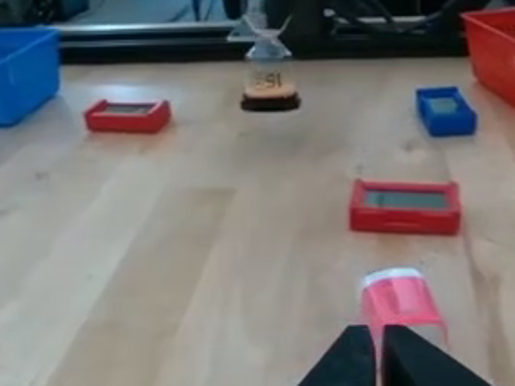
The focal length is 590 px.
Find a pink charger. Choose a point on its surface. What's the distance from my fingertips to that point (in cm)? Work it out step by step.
Where the fingertips would meet: pixel (371, 345), depth ≈ 11.0 cm
Pink charger: pixel (398, 302), depth ≈ 23.8 cm
Ahead = object depth - fingertip depth = 23.8 - 11.0 = 12.8 cm
Right of the fingertips ≈ 2.3 cm
Down from the fingertips ≈ 0.5 cm
Distance = √(ahead² + right² + down²) = √(12.8² + 2.3² + 0.5²) = 13.0 cm
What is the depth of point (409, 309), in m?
0.234
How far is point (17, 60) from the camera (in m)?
0.488
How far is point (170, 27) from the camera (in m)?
0.683
